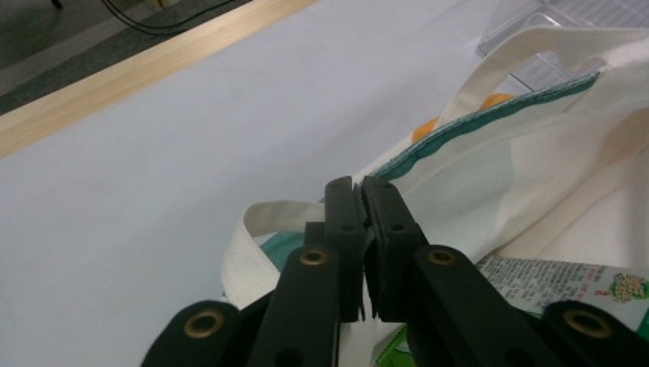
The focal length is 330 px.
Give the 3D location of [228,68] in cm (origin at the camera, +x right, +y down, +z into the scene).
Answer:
(-9.6, -11.6, 33.1)

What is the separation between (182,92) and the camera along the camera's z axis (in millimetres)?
316

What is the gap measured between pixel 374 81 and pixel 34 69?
141.4 centimetres

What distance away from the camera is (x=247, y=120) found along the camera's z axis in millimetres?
305

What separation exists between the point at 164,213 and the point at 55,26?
58.64 inches

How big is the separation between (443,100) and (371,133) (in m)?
0.08

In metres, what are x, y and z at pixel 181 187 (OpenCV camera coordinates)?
(-0.119, 0.003, 0.274)

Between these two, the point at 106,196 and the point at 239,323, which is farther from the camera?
the point at 106,196

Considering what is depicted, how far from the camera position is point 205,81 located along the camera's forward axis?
0.32 metres

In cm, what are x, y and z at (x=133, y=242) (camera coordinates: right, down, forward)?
(-14.6, 4.5, 25.3)

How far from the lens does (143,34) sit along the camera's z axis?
1257 millimetres

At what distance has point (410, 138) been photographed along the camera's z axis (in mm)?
290

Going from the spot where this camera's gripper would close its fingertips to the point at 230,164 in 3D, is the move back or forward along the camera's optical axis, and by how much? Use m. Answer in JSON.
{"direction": "forward", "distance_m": 0.171}

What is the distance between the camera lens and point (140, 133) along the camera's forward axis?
0.29 metres

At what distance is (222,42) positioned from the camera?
0.36 m

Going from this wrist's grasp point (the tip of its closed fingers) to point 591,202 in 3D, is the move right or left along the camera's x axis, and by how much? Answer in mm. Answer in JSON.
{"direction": "right", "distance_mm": 195}

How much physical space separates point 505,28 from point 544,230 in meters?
0.24

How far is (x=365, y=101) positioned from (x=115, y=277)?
10.00 inches

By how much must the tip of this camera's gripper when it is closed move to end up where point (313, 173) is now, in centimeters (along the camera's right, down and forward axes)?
(-2.0, -1.6, 17.0)

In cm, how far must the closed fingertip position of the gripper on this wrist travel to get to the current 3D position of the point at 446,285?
5.3

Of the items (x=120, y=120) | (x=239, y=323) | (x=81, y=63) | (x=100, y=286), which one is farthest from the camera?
(x=81, y=63)

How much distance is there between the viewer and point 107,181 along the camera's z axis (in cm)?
27.4

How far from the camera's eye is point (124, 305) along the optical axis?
234 millimetres

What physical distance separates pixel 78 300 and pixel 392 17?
1.290 ft

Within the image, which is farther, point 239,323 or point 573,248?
point 573,248

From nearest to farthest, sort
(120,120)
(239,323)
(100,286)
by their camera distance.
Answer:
(239,323) → (100,286) → (120,120)

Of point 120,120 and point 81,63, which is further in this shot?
point 81,63
